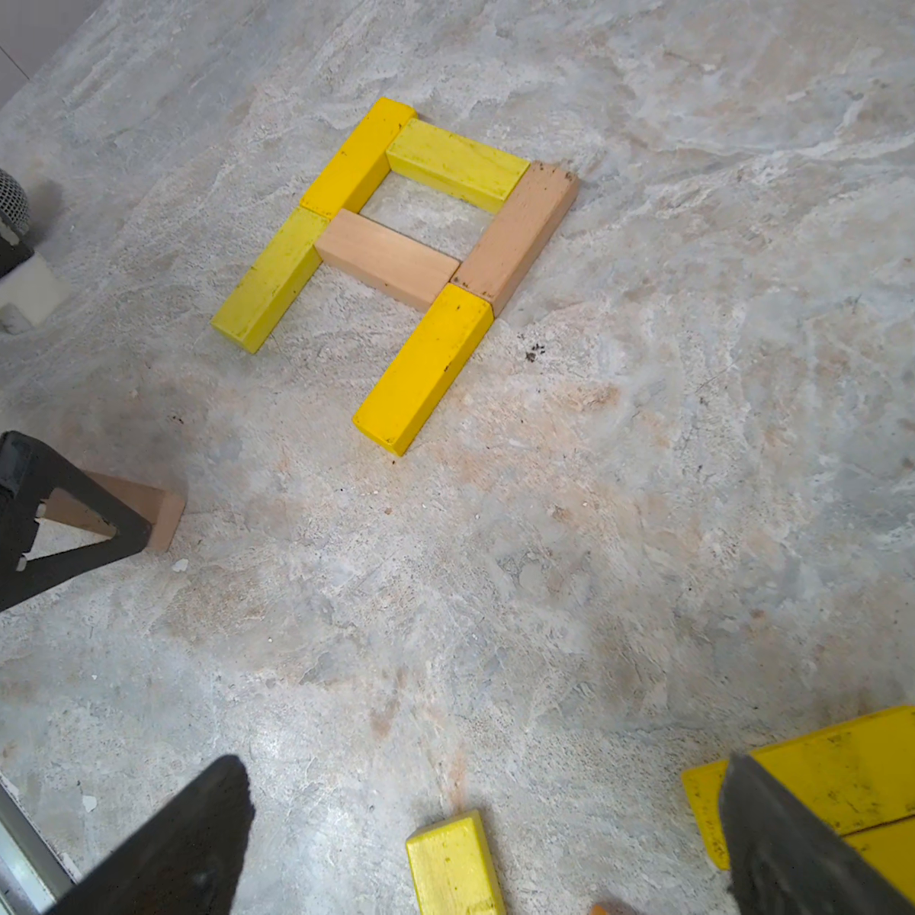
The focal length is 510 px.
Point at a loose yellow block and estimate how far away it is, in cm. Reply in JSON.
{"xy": [454, 864], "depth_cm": 20.3}
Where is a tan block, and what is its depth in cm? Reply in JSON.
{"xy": [162, 512], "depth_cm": 28.8}
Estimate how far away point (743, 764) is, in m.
0.09
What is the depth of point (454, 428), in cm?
27.5
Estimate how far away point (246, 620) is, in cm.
26.2
